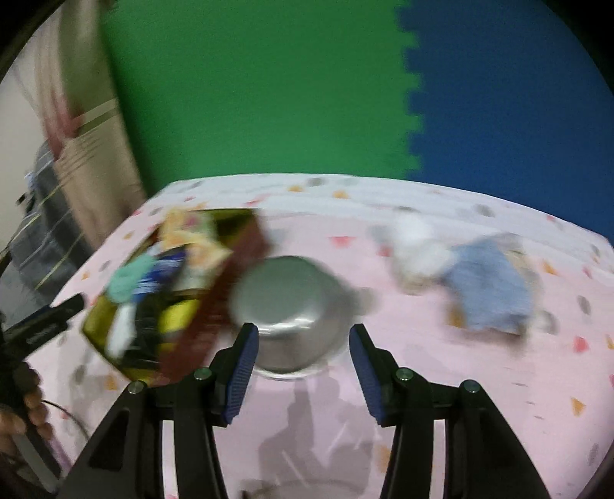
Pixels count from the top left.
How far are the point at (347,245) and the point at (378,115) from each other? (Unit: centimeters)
About 24.0 cm

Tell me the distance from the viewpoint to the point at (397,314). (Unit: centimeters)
About 20.7 cm

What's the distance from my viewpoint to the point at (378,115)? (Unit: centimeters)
About 32.1 cm

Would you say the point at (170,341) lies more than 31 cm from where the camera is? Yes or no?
No

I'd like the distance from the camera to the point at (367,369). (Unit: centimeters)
About 8.4 cm

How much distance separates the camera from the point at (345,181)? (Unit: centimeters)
About 39.2 cm

